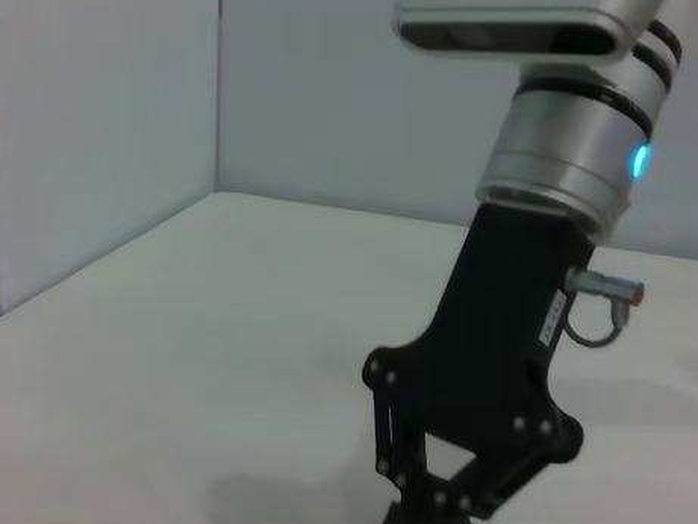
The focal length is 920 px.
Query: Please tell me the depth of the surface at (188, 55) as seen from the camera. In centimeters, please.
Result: 87.3
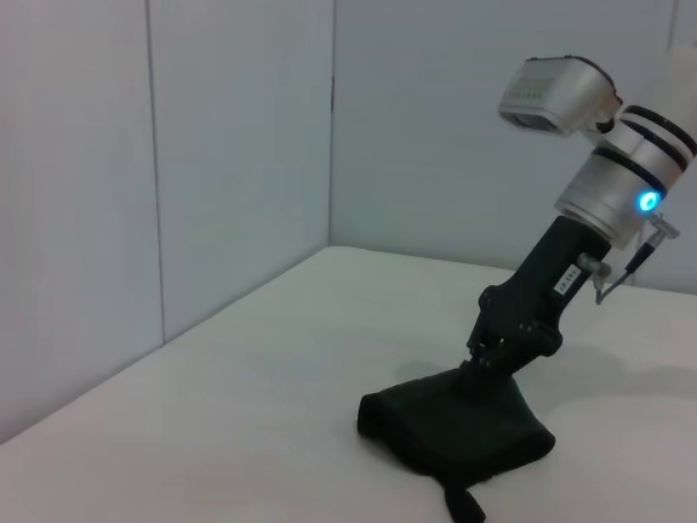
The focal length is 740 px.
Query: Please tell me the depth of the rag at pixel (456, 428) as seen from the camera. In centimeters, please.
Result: 52.2
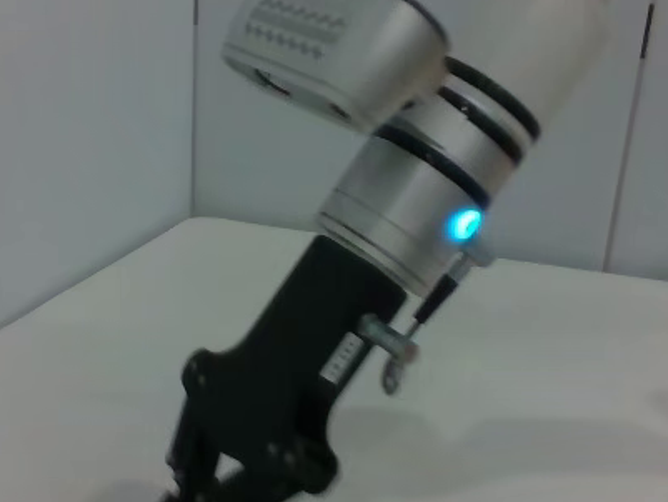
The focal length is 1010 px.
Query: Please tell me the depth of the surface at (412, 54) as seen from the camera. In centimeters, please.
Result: 37.3
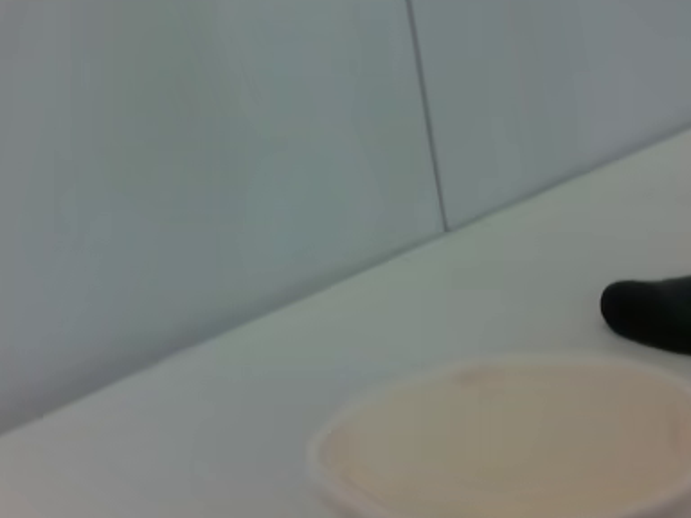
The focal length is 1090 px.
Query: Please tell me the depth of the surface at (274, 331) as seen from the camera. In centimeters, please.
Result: 54.2
